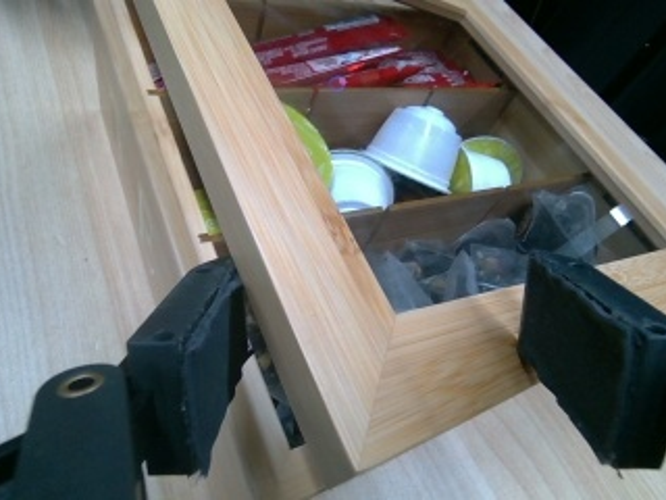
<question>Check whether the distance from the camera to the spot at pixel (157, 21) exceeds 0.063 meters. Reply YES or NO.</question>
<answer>YES.</answer>
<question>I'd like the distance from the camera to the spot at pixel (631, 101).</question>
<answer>Approximately 1.486 meters.</answer>
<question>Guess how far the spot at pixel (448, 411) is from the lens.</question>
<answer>Maybe 0.088 meters.</answer>
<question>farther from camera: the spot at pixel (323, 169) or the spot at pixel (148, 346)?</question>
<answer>The spot at pixel (323, 169) lies farther out.</answer>
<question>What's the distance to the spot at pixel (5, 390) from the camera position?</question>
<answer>The spot at pixel (5, 390) sits about 0.167 meters away.</answer>
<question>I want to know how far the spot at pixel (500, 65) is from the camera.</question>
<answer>Depth: 0.274 meters.</answer>
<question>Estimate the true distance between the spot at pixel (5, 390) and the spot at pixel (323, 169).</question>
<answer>The distance is about 0.146 meters.</answer>
